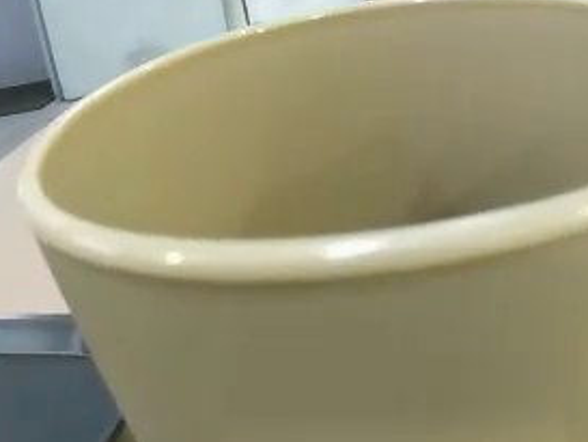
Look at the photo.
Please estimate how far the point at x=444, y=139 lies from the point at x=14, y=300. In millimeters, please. About 342 mm.
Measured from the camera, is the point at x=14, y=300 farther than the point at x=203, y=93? yes
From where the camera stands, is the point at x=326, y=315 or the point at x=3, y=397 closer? The point at x=326, y=315 is nearer.
